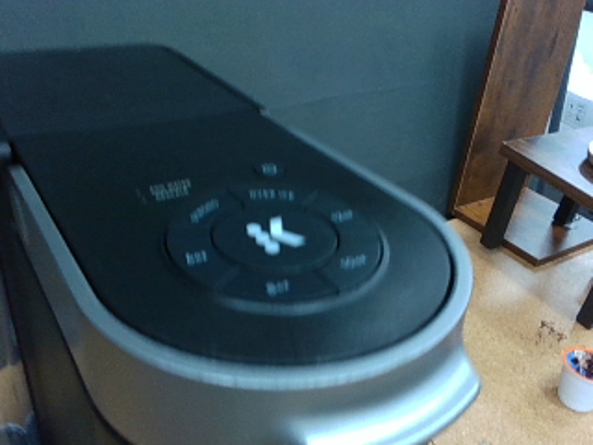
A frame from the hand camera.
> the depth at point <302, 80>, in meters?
0.625
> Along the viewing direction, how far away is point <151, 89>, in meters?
0.285
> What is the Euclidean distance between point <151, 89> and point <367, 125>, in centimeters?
45.9
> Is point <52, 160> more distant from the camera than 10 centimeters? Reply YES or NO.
YES
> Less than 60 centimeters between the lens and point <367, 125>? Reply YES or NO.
NO
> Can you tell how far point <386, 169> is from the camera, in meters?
0.764
